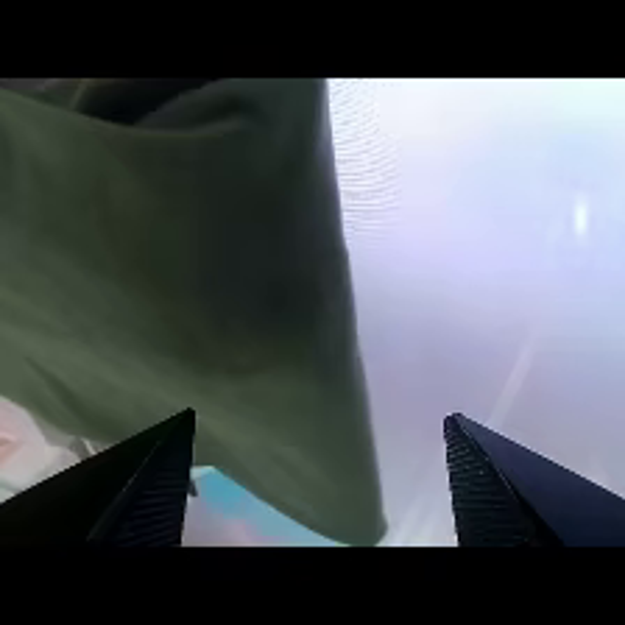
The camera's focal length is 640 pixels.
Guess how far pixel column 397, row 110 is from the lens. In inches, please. About 6.3 in.
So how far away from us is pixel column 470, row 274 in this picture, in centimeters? 17.5 cm or so.
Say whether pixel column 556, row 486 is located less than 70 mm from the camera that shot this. Nope.
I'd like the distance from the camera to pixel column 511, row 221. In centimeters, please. Around 16.0 cm.
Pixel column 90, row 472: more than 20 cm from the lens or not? Nope.
